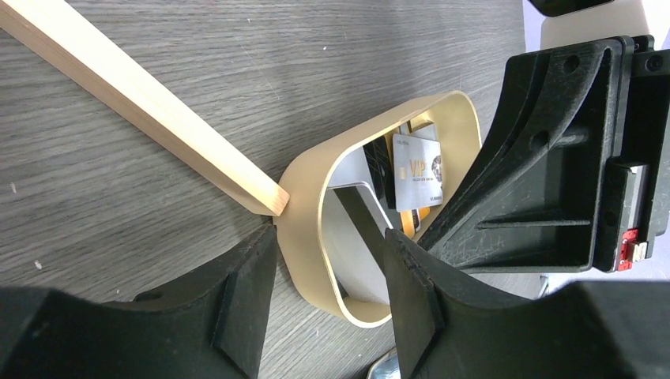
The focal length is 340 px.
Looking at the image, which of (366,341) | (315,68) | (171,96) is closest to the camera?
(171,96)

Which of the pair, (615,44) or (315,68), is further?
(315,68)

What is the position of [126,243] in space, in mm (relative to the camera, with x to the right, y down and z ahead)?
(-83, 21, 136)

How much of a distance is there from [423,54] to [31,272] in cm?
29.1

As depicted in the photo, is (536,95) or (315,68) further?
(315,68)

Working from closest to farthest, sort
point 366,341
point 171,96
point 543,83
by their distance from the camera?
point 171,96 < point 543,83 < point 366,341

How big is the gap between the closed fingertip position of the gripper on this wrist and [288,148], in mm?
64

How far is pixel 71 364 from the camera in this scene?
37 mm

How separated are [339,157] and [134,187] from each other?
0.087 meters

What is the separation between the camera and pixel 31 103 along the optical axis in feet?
0.373

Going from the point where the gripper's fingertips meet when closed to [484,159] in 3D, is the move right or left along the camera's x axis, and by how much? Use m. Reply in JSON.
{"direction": "right", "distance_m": 0.076}

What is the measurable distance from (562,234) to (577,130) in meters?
0.051

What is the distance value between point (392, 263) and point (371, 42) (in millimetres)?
179

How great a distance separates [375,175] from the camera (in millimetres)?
218

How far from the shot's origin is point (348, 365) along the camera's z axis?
0.773 ft

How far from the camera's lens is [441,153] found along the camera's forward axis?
0.299 meters

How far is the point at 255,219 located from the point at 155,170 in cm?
5.5

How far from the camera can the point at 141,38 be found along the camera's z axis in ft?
0.449

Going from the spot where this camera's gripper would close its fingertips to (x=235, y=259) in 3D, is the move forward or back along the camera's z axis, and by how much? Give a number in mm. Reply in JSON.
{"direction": "back", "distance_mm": 48}

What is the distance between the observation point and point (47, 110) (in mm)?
117

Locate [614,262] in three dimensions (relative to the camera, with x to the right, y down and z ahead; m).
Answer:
(0.122, 0.031, 0.147)

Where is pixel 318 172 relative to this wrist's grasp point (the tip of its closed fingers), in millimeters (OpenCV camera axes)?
(-5, -27, 9)

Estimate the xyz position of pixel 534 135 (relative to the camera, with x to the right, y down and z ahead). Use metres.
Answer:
(0.086, -0.024, 0.147)

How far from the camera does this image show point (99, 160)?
128 millimetres

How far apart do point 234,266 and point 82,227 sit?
0.238 ft

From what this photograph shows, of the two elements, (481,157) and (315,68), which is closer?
(481,157)

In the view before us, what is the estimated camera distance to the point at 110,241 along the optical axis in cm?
13.2
